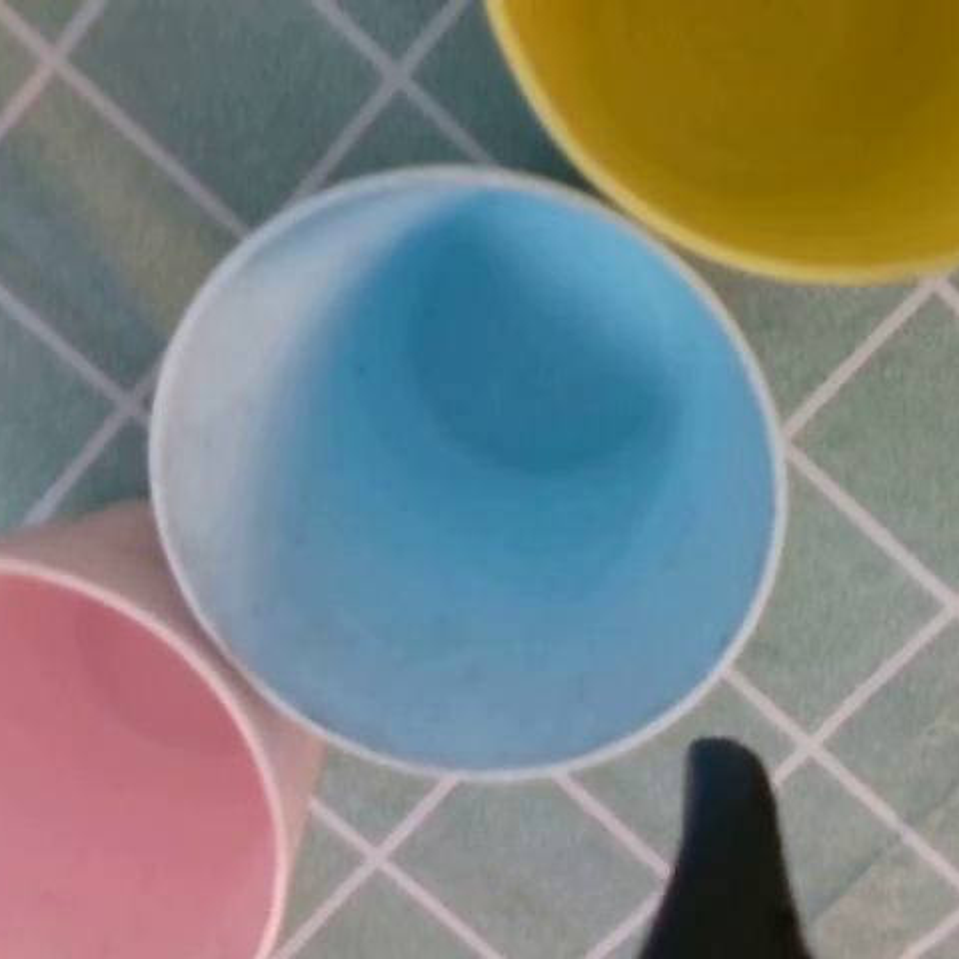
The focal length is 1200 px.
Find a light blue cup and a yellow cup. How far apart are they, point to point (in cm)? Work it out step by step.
Light blue cup: pixel (468, 464), depth: about 23.3 cm
Yellow cup: pixel (824, 140), depth: about 21.3 cm
Difference across the image: about 8.5 cm
Depth difference = 23.3 - 21.3 = 2.0 cm
Distance = sqrt(difference across the image^2 + depth difference^2) = sqrt(8.5^2 + 2.0^2) = 8.7 cm
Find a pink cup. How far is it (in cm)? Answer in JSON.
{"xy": [108, 790], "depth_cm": 23.6}
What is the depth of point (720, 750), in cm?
11.5
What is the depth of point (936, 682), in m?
0.250
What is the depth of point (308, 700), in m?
0.164
